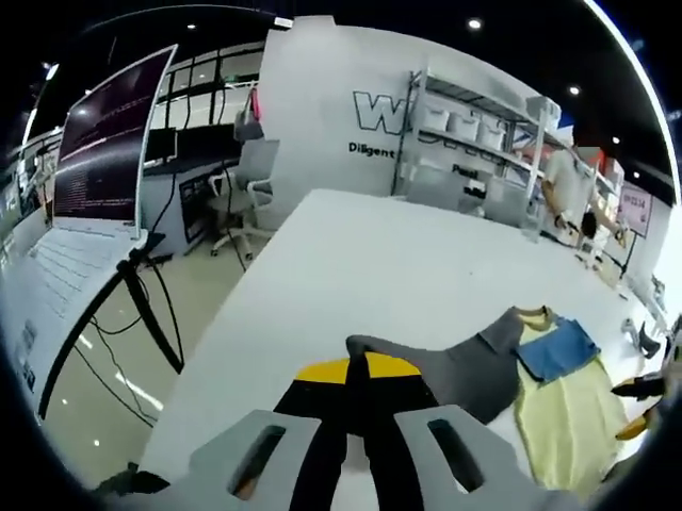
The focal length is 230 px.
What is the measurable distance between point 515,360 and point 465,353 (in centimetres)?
9.7

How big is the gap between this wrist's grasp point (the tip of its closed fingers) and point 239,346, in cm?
19.1

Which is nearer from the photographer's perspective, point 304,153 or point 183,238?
point 183,238

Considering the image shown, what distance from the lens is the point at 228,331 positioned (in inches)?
10.31

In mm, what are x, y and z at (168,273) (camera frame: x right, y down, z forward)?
(-1464, 149, 1436)

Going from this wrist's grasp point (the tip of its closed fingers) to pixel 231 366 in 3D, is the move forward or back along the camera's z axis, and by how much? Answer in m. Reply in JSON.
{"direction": "forward", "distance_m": 0.094}

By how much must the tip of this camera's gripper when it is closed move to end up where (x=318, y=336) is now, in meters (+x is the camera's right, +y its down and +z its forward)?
(-0.035, 0.058, 0.160)

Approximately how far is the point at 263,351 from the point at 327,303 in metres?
0.129

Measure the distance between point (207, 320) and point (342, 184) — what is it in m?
2.054

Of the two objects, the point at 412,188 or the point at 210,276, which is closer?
the point at 210,276

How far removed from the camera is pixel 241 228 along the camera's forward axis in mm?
1993

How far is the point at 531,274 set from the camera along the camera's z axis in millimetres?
534

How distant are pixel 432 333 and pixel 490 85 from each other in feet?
10.936

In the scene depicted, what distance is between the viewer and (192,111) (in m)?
2.392

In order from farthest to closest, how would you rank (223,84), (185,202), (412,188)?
(223,84)
(412,188)
(185,202)

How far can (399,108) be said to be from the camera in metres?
2.160

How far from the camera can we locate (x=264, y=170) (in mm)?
1745

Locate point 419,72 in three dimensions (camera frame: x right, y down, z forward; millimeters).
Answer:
(766, -1922, 1718)

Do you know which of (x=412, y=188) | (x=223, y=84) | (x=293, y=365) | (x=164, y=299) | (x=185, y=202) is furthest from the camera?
(x=223, y=84)

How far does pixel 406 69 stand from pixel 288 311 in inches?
113.04

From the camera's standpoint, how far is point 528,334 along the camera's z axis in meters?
0.298

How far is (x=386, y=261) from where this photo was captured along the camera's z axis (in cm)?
48.8

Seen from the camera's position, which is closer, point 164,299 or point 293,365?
point 293,365

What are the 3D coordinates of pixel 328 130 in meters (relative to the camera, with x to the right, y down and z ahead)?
(-0.203, -1.406, 2.275)

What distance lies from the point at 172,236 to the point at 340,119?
6.908 ft

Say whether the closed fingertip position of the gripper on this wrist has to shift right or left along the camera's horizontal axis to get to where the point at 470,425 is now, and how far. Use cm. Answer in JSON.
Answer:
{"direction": "right", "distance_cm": 3.9}

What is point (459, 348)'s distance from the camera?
0.923 ft
